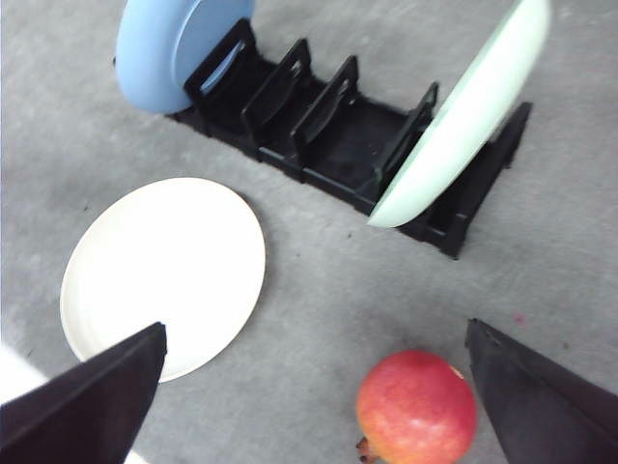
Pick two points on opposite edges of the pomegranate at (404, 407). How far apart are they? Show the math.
Actual size ≈ 7.8 cm
Edge pixels: (356, 407), (475, 407)
Size in pixels = 475 - 356 = 119 px
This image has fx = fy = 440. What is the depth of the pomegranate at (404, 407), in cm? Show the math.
Distance = focal length × actual size / size in pixels = 440 × 7.8 / 119 = 28.8 cm
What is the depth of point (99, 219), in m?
0.450
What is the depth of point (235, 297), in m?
0.404
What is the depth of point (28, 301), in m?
0.454
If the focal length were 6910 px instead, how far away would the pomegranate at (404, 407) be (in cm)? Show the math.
Distance = focal length × actual size / size in pixels = 6910 × 7.8 / 119 = 452.9 cm
